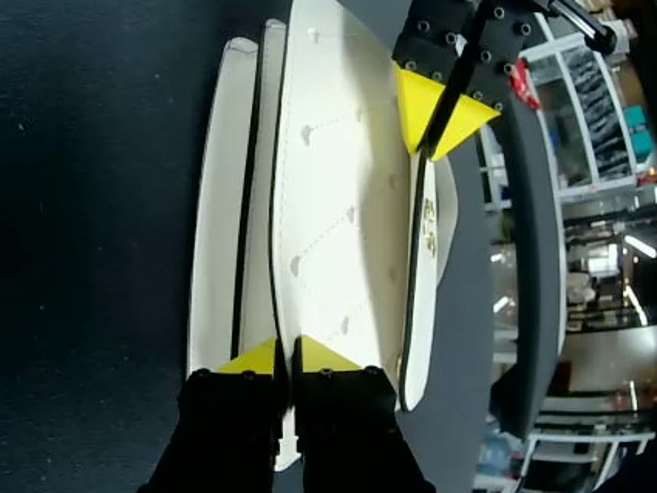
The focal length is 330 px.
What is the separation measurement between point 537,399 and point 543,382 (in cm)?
10.5

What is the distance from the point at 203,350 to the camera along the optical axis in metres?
0.134

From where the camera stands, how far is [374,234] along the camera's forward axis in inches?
5.86

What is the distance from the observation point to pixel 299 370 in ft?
0.297

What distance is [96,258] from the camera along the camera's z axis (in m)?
0.108

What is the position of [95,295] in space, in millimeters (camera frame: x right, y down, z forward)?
(-92, 22, 106)

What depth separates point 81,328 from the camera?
0.101 metres

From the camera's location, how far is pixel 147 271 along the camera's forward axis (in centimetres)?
12.4

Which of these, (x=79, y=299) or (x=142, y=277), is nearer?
(x=79, y=299)

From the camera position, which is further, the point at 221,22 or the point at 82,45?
the point at 221,22

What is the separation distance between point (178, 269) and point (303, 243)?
6.1cm

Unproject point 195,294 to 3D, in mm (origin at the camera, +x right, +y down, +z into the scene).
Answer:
(-58, 22, 136)

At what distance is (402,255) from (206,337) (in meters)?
0.103

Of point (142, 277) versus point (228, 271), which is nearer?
point (142, 277)

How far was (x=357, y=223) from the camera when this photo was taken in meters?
0.140

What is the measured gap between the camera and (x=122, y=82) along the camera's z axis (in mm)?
115

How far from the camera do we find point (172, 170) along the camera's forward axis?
0.134 m

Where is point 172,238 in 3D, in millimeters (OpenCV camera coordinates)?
(-68, -3, 133)

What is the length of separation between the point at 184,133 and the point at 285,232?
0.255 feet

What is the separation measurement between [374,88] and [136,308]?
15.3 centimetres

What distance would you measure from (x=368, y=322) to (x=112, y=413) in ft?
0.400
